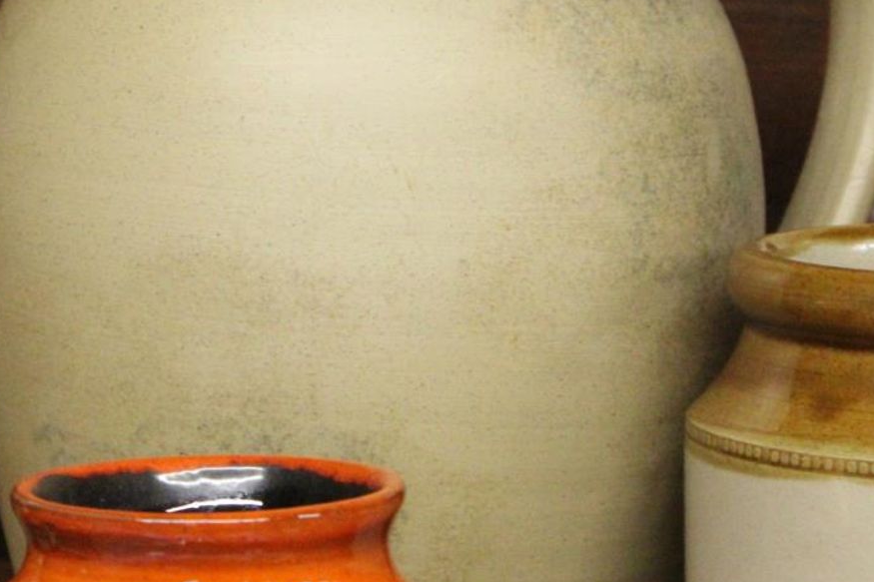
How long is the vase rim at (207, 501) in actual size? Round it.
10 cm
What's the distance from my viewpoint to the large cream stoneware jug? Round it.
100 cm
